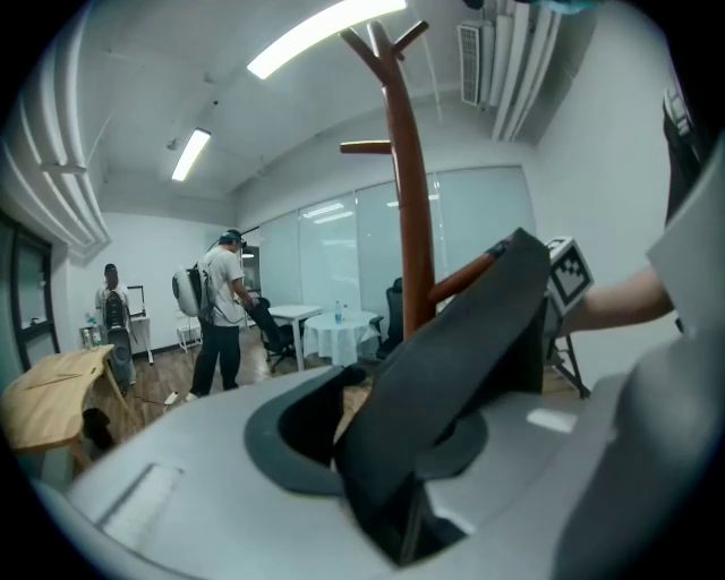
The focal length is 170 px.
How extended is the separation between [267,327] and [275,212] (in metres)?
2.287

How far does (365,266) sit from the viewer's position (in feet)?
7.571

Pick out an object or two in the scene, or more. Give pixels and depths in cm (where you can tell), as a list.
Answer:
- cloth [453,352]
- rack [410,205]: 15.8 cm

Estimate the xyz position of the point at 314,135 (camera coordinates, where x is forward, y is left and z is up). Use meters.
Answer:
(2.146, 0.797, 2.415)

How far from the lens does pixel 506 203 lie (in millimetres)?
1550

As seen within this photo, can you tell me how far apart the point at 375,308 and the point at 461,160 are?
2256 millimetres

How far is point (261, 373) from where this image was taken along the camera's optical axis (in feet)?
6.531

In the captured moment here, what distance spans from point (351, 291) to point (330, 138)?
266.1cm

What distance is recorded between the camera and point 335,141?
92.15 inches

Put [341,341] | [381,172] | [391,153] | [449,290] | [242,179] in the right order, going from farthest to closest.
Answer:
[242,179] → [381,172] → [341,341] → [391,153] → [449,290]

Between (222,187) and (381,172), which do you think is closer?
(381,172)

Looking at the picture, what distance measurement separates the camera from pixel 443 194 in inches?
72.83

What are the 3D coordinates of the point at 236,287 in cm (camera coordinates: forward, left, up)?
(132.8, 115.1, -0.8)

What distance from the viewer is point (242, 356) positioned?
244.7 centimetres

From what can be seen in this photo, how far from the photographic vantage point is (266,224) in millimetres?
3117

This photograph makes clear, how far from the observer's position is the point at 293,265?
282.9cm

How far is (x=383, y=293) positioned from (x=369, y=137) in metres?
2.381

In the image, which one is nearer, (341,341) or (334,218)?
(341,341)
